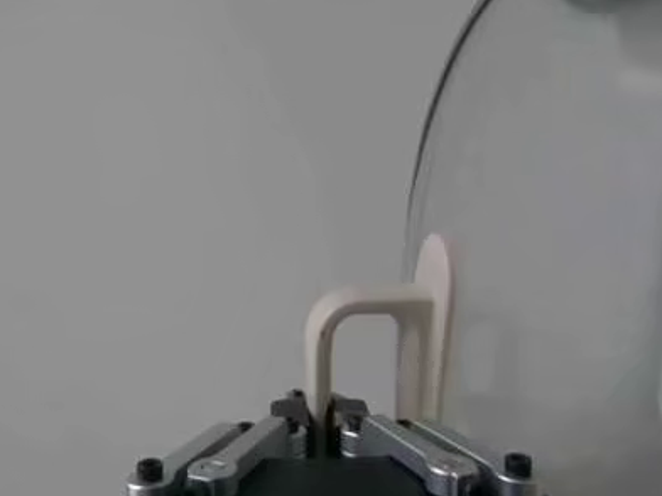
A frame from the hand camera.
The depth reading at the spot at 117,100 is 58.1 centimetres.
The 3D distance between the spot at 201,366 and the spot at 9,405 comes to 28.0 centimetres.
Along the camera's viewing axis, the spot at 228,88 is 57.4 centimetres out.
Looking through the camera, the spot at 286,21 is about 55.4 centimetres away.
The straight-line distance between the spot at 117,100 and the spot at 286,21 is 19.6 centimetres.
